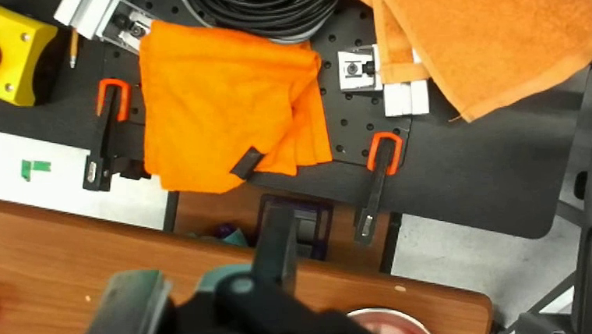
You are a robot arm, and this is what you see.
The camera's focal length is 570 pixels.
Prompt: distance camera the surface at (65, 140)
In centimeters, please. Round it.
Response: Its depth is about 60 centimeters.

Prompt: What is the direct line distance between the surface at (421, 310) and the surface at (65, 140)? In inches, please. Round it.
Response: It comes to 16 inches.

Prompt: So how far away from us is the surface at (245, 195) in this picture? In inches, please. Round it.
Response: 51 inches.

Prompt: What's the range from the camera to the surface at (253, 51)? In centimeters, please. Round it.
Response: Estimated at 52 centimeters.

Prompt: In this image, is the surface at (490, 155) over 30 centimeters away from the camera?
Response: Yep.

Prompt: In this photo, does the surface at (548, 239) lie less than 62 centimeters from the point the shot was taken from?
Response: Nope.

